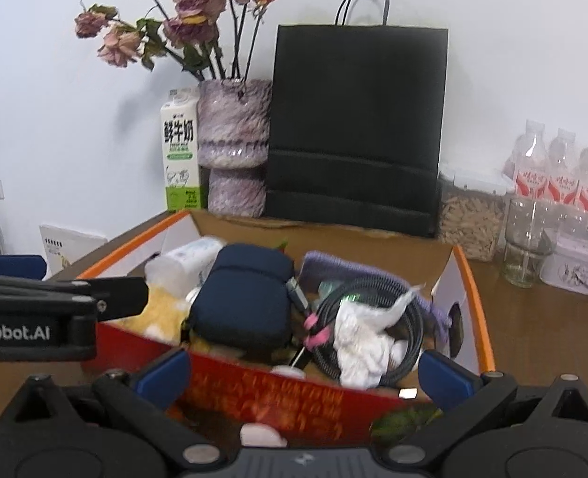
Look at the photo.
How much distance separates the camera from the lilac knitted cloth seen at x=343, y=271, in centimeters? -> 28.1 centimeters
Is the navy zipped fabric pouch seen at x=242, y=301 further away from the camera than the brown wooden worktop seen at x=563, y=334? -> No
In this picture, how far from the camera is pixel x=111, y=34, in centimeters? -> 42.2 centimeters
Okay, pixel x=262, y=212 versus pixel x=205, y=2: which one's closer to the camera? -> Pixel x=205, y=2
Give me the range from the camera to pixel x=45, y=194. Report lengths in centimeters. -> 98.6 centimeters
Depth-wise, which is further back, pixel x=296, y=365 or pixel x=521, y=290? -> Pixel x=521, y=290
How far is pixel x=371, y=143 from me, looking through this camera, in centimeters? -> 47.1 centimeters
